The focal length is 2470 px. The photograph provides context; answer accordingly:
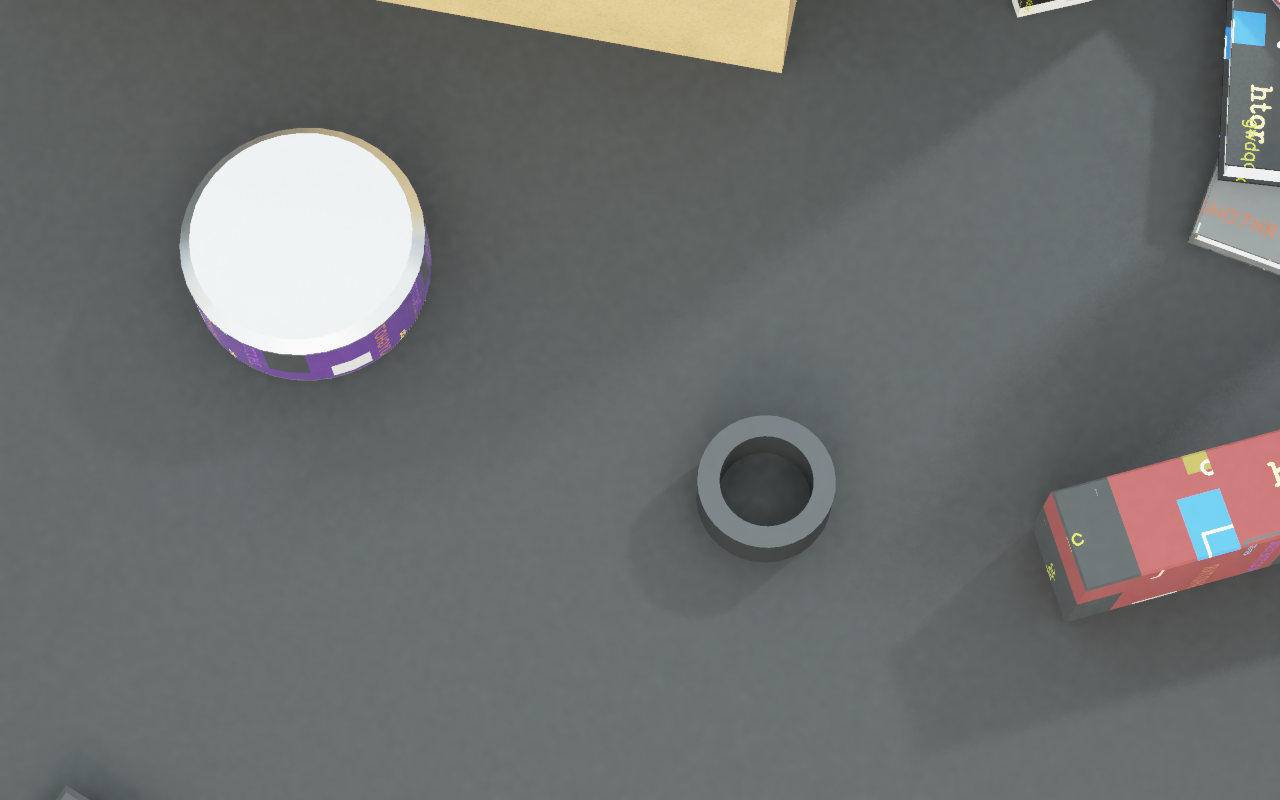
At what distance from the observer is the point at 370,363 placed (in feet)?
2.85

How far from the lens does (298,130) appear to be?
867 millimetres

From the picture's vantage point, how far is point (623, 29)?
0.90m

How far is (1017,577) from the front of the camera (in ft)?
2.78

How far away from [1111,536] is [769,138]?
0.655ft

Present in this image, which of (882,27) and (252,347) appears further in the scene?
(882,27)

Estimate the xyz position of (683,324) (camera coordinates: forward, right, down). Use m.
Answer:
(0.878, 0.015, -0.027)

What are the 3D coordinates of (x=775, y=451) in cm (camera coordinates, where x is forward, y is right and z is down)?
(85.9, 4.7, 1.8)

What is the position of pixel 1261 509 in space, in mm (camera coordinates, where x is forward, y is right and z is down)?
(810, 204, 36)

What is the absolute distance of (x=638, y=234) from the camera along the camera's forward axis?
35.02 inches

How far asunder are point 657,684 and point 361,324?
15.8 cm

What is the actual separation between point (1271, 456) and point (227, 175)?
368mm

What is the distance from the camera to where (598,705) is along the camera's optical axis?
83.4 centimetres

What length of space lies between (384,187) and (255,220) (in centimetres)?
4.6

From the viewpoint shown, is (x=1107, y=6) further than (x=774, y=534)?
Yes

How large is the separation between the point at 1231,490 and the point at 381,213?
0.30 meters

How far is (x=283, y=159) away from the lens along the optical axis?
0.86m

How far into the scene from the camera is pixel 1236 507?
810mm

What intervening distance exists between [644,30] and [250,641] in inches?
10.30

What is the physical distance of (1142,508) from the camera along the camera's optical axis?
0.81 m
